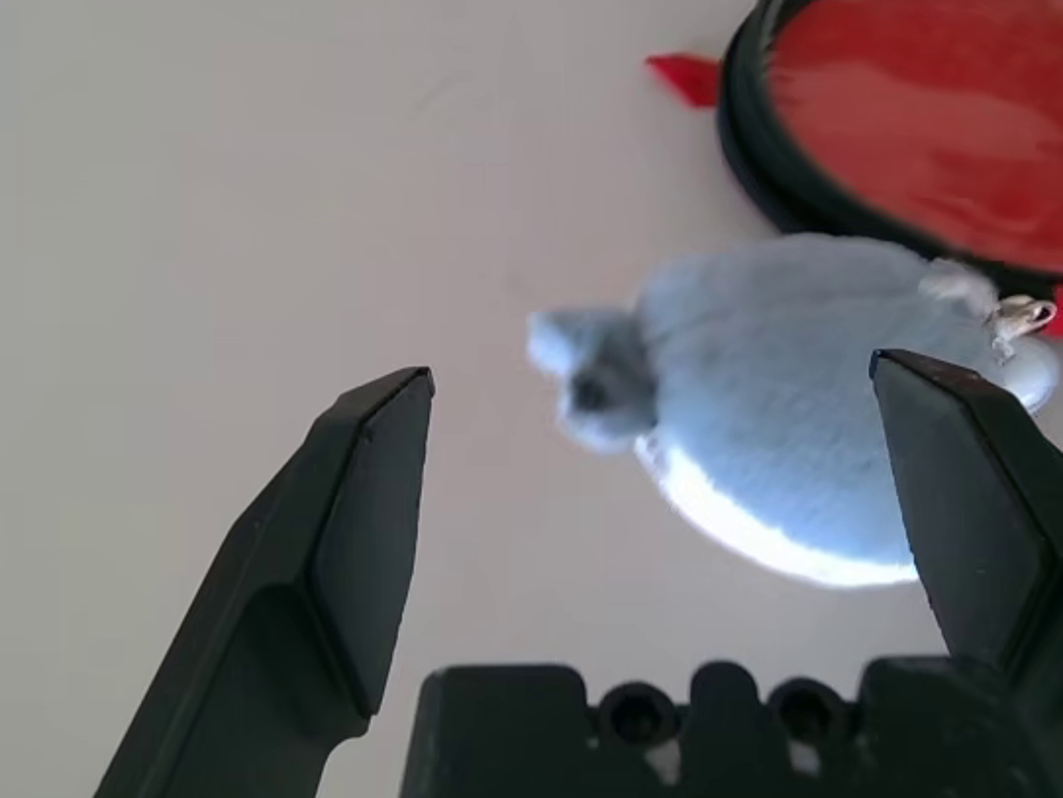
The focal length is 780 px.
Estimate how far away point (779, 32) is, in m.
0.29
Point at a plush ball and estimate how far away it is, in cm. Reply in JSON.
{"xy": [734, 383], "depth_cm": 15.2}
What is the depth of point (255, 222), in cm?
24.9
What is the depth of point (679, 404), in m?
0.15
